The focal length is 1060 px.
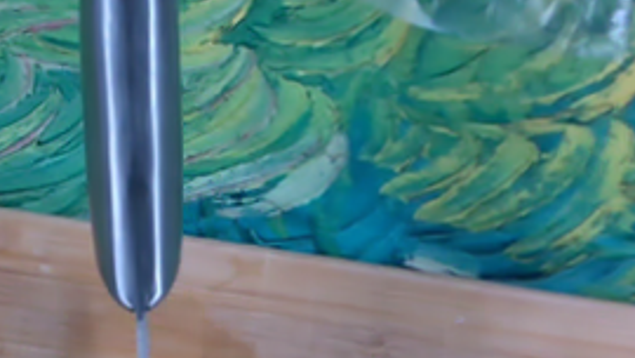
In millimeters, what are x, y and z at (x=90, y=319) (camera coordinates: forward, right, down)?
(313, -66, 40)

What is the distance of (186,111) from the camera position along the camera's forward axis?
34.1 centimetres

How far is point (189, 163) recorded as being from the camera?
0.336 meters

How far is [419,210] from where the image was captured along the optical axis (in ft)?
1.129

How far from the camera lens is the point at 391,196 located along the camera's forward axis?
1.128ft

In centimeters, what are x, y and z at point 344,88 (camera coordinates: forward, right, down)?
(35.0, 0.8, -3.0)

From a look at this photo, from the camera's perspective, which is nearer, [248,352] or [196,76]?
[248,352]

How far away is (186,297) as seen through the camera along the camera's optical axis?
317mm

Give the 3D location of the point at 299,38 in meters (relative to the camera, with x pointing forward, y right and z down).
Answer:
(0.352, -0.006, -0.046)

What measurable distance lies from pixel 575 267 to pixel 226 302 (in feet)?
0.356

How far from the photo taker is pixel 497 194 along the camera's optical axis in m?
0.350

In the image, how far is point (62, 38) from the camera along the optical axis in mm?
342

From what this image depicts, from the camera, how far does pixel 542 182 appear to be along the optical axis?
1.160 ft

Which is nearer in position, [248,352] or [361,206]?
[248,352]

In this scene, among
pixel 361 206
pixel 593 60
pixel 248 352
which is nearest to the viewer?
pixel 248 352

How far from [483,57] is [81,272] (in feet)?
0.479

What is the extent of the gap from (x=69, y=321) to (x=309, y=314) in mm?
70

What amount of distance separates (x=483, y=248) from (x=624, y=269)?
44mm

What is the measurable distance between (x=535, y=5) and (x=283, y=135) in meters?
0.094

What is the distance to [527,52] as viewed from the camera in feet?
1.192

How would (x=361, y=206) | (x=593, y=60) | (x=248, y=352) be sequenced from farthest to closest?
(x=593, y=60), (x=361, y=206), (x=248, y=352)
